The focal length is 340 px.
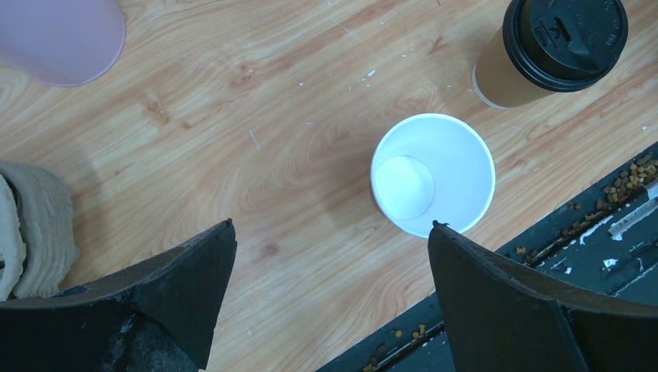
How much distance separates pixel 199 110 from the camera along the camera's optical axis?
0.32 metres

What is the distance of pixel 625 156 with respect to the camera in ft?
1.11

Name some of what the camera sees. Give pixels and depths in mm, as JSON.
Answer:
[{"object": "lidded kraft cup", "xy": [552, 46], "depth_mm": 235}, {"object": "open paper cup", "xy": [431, 173], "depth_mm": 321}]

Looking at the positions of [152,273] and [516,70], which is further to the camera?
[516,70]

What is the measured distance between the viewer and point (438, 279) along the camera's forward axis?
136 millimetres

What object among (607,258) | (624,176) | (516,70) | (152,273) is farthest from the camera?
(624,176)

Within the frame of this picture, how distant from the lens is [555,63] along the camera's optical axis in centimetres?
23.4

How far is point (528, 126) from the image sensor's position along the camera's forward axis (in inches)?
13.24

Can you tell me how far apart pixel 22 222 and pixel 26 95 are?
161 millimetres

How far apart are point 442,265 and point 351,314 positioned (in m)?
0.20

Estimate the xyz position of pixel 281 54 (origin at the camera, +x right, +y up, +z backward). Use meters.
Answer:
(-0.053, 0.132, -0.328)

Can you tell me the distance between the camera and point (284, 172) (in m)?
0.32

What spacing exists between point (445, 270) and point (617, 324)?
7.6cm

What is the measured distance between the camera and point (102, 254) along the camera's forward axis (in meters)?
0.30

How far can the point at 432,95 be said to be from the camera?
0.33 m

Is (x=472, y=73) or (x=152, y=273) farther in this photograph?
(x=472, y=73)

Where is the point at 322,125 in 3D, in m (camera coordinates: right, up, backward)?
(-0.012, 0.062, -0.324)

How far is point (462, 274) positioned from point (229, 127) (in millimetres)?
267
